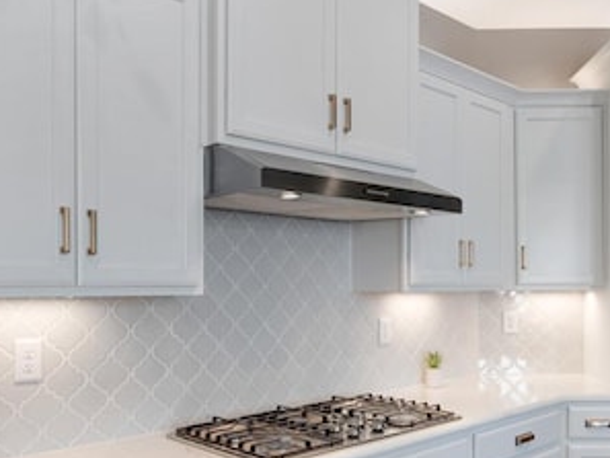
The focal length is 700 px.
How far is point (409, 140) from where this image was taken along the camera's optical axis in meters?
2.65

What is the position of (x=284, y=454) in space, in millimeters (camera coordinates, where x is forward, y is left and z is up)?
(1907, 55, -626)

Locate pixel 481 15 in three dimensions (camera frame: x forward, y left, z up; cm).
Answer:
(364, -90, 107)

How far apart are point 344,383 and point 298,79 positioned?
1.30 m

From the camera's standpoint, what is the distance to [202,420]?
239 cm

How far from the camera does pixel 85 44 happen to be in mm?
1824

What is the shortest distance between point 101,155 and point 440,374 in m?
2.00

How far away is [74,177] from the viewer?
5.88 ft

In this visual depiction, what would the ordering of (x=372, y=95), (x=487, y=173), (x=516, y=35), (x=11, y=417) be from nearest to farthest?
(x=11, y=417) → (x=372, y=95) → (x=487, y=173) → (x=516, y=35)

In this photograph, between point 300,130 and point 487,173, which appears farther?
point 487,173

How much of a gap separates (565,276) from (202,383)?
1.89 meters

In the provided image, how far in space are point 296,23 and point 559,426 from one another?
6.58 ft

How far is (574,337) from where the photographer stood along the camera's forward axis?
3.61m

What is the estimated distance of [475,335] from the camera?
3516 millimetres

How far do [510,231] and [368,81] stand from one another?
1192 mm

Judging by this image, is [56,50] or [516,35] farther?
[516,35]

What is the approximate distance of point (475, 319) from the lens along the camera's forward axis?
3.52m

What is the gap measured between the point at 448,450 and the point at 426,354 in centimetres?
95

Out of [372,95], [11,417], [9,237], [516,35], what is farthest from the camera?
[516,35]

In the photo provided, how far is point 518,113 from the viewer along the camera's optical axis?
339cm

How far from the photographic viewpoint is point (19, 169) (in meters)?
1.70

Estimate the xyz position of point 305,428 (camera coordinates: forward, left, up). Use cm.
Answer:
(226, 0, -65)

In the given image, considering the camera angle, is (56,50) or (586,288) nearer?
(56,50)
